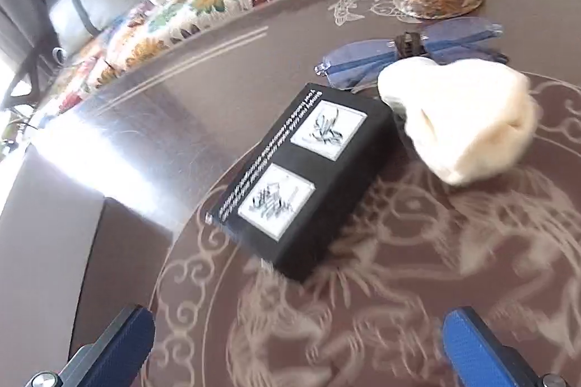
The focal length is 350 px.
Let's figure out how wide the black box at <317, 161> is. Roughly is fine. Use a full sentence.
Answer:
The real width of the black box at <317, 161> is roughly 6 centimeters.
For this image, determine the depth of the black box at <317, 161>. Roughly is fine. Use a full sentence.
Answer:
The depth of the black box at <317, 161> is 17 centimeters.
